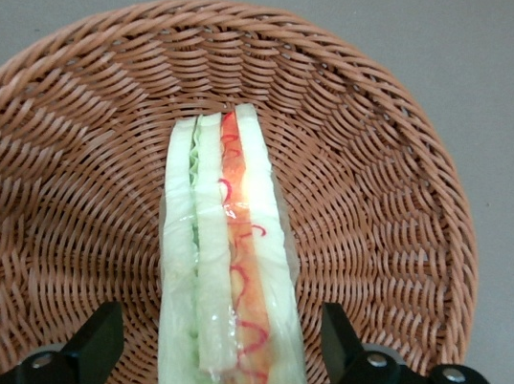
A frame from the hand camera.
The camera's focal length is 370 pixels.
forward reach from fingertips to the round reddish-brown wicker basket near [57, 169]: 6.6 cm.
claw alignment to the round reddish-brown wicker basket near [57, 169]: 10.3 cm left / 5.7 cm up.
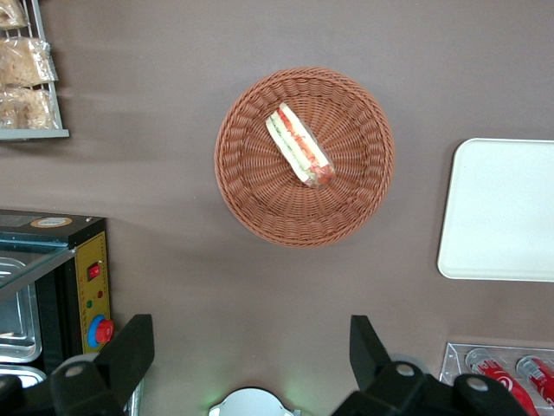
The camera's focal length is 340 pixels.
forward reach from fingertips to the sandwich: 35.4 cm.
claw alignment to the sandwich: 4.3 cm right / 9.2 cm up.
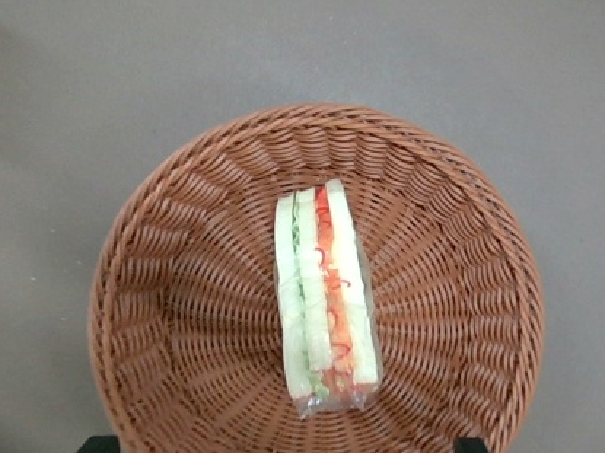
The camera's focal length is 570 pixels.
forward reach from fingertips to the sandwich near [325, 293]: 15.4 cm.
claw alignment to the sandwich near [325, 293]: 0.9 cm right / 1.2 cm up.
